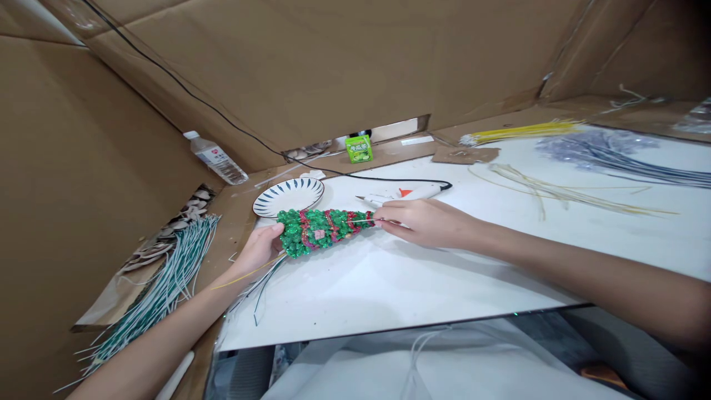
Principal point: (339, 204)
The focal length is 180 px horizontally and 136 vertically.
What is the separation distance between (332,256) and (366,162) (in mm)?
359

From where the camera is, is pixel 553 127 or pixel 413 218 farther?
pixel 553 127

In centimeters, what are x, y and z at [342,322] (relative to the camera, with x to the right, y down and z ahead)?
(0.3, 18.6, 20.7)

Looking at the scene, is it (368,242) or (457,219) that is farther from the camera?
(368,242)

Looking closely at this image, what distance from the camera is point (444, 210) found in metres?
0.195

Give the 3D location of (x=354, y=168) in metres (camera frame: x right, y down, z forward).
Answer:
(0.040, -0.132, 0.491)

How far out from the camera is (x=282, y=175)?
56.5 cm

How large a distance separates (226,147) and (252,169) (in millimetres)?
113

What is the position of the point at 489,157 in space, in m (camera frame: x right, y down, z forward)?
(0.327, -0.135, 0.382)

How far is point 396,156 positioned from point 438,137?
0.528 ft

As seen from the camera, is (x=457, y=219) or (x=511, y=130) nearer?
(x=457, y=219)

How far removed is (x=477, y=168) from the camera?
36.9cm

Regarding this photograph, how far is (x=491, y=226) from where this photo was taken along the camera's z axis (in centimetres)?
18.2

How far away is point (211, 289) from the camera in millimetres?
217

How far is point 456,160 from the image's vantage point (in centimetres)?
40.2

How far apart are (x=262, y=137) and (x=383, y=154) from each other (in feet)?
1.217

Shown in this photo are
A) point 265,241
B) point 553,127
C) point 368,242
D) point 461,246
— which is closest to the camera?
point 461,246

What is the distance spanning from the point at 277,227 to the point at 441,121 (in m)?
0.638

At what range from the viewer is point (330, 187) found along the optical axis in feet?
1.469

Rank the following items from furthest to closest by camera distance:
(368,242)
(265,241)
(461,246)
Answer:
(368,242)
(265,241)
(461,246)

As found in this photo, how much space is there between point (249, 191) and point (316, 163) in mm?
236

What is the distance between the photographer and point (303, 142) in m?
0.591

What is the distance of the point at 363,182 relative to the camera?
0.431 meters
